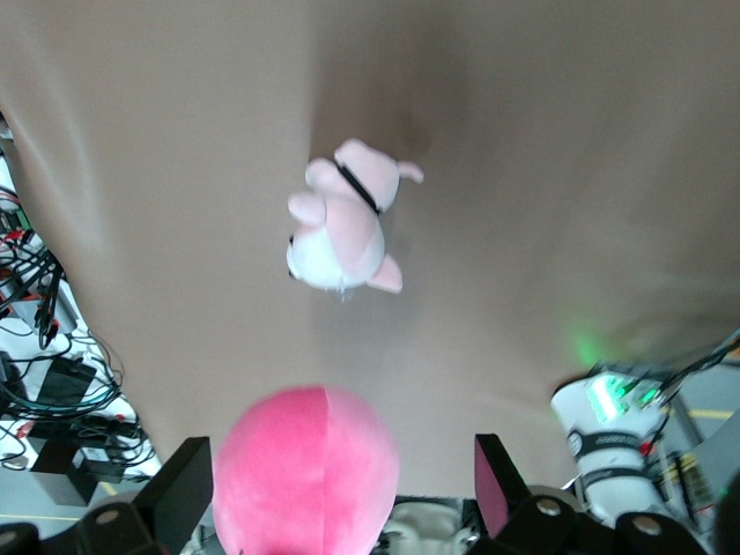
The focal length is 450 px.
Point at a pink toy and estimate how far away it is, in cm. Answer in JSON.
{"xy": [338, 248], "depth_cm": 48.2}
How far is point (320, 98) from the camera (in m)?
0.521
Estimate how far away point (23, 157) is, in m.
0.580
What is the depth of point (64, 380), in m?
0.937
